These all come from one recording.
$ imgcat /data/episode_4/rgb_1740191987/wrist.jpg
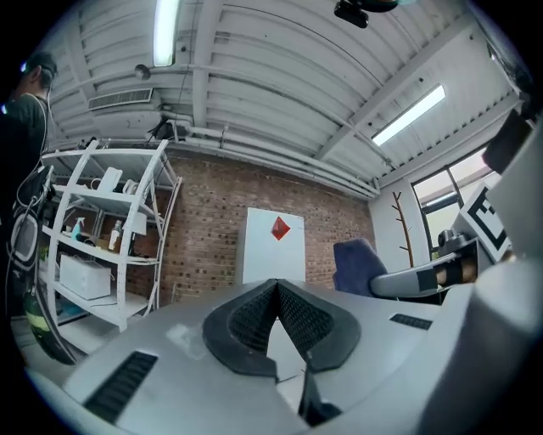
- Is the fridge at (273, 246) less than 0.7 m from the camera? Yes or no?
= no
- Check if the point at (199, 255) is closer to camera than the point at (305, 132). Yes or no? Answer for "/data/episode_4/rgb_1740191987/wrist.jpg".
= yes
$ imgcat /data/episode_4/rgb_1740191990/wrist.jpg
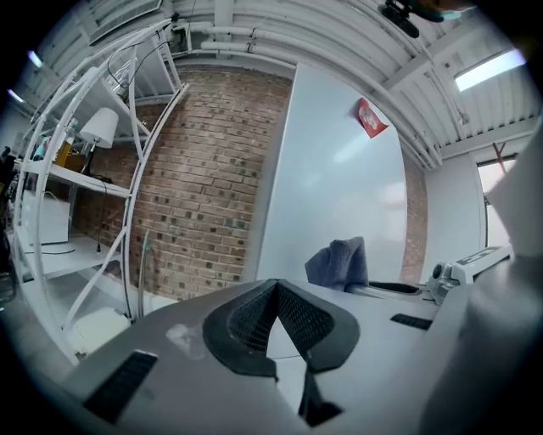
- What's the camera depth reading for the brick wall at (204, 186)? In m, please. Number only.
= 0.77
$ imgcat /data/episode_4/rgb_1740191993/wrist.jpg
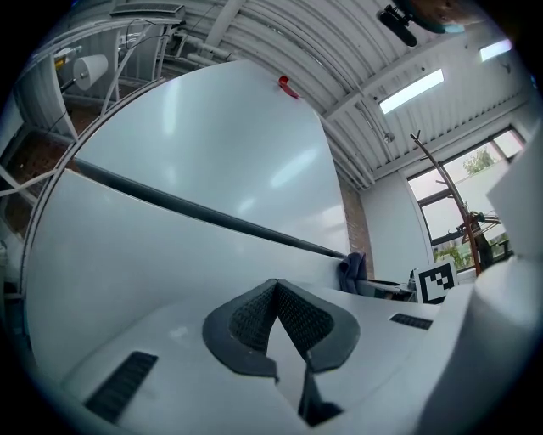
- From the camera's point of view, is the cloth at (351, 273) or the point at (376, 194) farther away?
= point at (376, 194)
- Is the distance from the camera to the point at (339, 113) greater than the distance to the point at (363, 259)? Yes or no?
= yes
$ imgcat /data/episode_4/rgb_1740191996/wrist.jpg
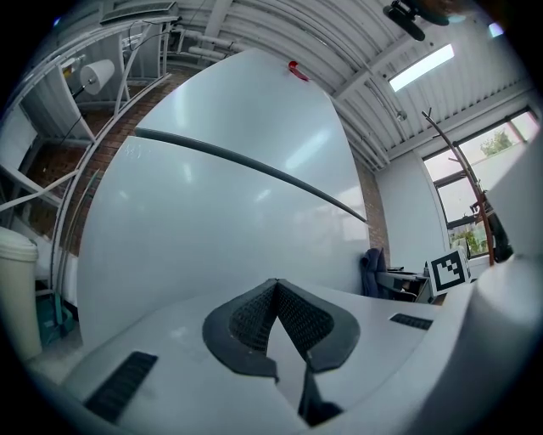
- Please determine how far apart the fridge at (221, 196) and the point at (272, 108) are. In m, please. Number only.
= 0.24
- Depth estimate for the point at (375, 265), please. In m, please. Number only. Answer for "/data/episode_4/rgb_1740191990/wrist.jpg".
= 0.29
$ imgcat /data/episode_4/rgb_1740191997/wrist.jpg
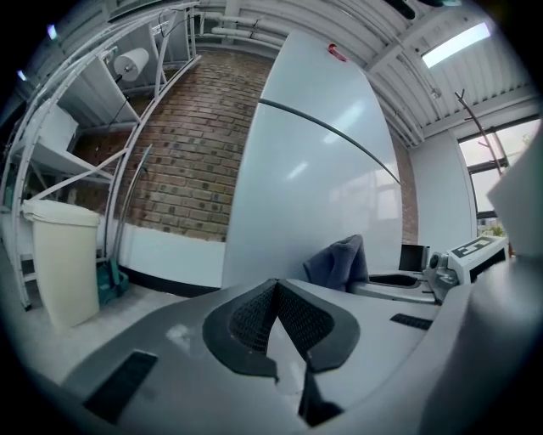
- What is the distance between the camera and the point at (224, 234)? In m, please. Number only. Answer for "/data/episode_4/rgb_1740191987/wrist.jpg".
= 1.44
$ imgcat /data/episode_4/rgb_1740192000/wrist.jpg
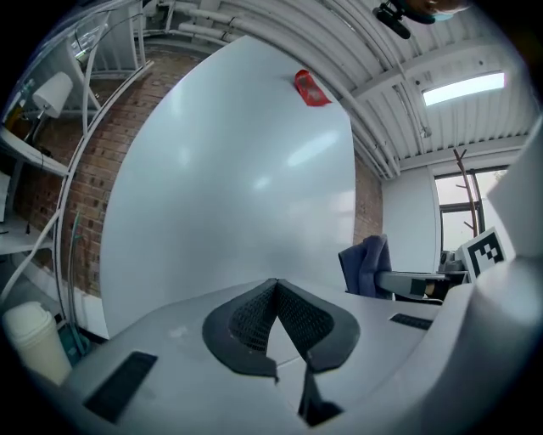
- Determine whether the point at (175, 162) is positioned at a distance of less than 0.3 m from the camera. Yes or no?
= yes
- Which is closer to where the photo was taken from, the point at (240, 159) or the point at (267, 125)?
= point at (240, 159)
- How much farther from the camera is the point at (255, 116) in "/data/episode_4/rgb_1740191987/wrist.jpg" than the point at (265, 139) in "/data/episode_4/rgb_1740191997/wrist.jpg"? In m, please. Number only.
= 1.32
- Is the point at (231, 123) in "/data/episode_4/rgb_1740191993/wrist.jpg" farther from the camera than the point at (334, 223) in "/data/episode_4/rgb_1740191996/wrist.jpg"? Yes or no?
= no
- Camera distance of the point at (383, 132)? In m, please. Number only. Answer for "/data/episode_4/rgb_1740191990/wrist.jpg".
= 0.34
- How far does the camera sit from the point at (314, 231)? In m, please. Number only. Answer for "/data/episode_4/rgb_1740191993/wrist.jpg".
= 0.22
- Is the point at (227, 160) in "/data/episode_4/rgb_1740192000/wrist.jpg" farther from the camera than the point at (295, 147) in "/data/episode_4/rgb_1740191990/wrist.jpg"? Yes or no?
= no
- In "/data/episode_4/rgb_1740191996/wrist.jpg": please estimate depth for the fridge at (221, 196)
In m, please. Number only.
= 0.13
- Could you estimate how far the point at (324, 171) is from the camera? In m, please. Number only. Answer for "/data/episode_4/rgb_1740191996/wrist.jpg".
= 0.25
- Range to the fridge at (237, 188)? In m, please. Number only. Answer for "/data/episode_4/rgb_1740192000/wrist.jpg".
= 0.17
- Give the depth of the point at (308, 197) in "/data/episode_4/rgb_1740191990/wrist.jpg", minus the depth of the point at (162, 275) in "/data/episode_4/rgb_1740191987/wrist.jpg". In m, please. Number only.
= -0.80
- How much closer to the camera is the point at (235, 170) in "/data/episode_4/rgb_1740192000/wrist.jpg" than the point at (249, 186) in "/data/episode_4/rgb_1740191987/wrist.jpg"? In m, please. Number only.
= 1.60
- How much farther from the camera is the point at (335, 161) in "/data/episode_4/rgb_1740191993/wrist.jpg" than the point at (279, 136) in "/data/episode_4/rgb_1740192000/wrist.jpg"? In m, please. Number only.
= 1.90
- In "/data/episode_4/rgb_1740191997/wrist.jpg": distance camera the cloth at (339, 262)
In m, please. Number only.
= 0.13
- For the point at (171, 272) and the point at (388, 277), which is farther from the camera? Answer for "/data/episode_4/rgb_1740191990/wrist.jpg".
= point at (171, 272)
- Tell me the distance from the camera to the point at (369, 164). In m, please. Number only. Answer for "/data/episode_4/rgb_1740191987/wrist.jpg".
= 2.24
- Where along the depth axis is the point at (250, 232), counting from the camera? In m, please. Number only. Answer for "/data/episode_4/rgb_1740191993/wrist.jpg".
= 0.15
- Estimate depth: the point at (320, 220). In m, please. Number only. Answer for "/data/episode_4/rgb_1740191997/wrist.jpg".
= 0.21
